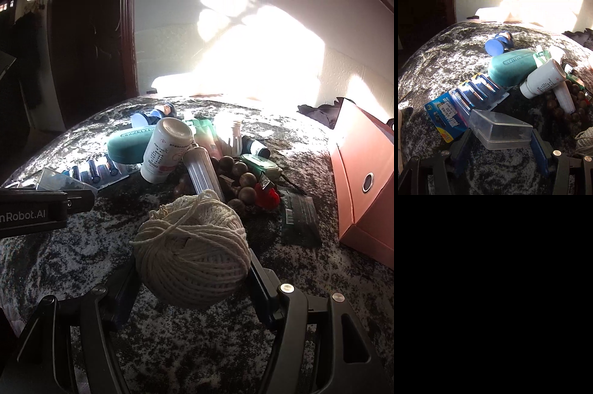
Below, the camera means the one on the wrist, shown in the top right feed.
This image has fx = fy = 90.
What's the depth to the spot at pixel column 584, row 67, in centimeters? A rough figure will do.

Along the camera's viewing axis, the spot at pixel column 584, row 67 is 32 cm out.

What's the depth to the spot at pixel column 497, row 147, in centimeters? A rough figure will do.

Along the camera's viewing axis, the spot at pixel column 497, row 147 is 9 cm out.

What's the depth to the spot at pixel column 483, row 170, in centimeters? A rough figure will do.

Along the camera's viewing axis, the spot at pixel column 483, row 170 is 12 cm out.

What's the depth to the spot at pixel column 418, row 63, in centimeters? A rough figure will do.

Along the camera's viewing axis, the spot at pixel column 418, row 63 is 25 cm out.

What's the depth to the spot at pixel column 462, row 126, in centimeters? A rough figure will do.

Along the camera's viewing axis, the spot at pixel column 462, row 126 is 16 cm out.

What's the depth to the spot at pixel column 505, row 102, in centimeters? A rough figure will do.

Along the camera's viewing axis, the spot at pixel column 505, row 102 is 19 cm out.

